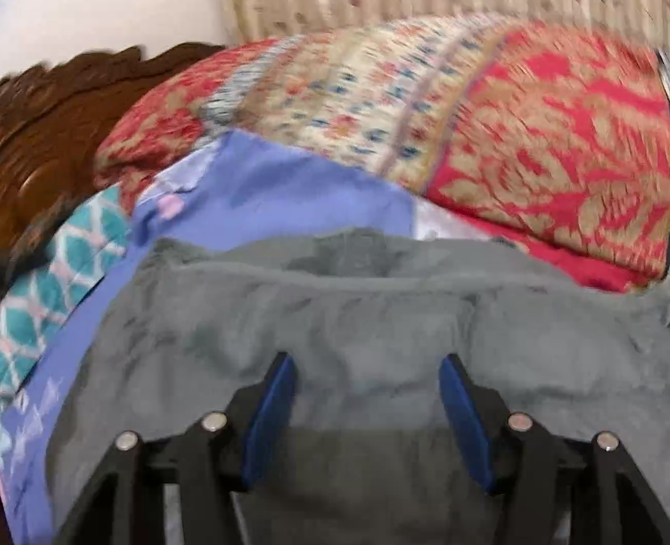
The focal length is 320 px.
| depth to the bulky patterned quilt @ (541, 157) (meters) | 0.212 |
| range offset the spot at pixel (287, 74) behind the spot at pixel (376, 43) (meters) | 0.072 |
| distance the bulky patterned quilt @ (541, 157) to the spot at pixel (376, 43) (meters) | 0.275 |
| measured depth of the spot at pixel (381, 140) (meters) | 0.300 |
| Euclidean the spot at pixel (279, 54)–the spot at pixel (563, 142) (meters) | 0.487 |
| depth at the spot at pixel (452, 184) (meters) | 0.256 |
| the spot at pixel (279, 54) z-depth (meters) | 0.467 |
